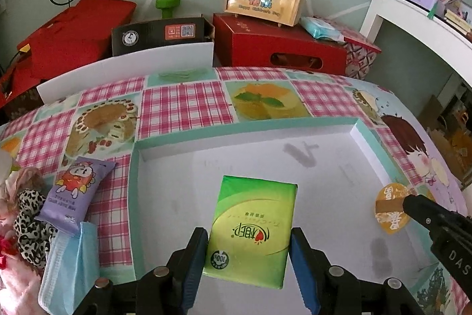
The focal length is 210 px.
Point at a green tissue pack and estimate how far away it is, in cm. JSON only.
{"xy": [251, 227], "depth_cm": 11.2}
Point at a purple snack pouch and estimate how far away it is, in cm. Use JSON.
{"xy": [73, 187], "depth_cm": 14.6}
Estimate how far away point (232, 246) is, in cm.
10.9
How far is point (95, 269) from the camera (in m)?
0.125
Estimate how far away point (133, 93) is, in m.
0.259
